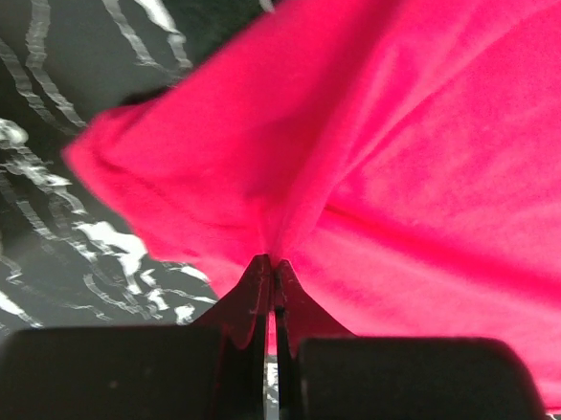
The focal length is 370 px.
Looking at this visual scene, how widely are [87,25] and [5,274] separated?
185mm

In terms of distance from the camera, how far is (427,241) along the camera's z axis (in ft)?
0.56

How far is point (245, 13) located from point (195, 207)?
0.08m

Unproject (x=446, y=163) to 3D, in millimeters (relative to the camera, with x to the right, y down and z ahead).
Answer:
(66, -19, 149)

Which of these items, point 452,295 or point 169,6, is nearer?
point 169,6

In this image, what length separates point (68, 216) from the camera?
0.668ft

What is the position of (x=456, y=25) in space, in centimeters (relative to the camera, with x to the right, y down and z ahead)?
(5.6, -5.9, 11.9)

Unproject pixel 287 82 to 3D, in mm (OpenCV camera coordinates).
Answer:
(3, -46, 135)

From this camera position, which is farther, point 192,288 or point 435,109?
point 192,288

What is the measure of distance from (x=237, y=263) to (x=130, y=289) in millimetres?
90

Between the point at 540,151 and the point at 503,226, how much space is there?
0.116 feet

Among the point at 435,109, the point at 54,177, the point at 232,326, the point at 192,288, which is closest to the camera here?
the point at 232,326

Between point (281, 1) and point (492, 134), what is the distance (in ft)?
0.30

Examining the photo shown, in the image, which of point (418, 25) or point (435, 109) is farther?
point (435, 109)

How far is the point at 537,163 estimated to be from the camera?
145 mm

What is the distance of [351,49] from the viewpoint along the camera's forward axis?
0.414 feet

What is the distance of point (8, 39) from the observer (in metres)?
0.15

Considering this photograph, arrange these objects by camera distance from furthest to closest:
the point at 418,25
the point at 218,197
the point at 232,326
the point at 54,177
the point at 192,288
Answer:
the point at 192,288 > the point at 54,177 > the point at 218,197 > the point at 418,25 > the point at 232,326

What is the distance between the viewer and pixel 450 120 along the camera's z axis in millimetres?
140

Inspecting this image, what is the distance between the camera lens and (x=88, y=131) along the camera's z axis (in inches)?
5.95

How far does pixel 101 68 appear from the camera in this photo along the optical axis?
0.500 ft

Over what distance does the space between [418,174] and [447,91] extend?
0.03 meters

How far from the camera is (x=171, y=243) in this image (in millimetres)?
176
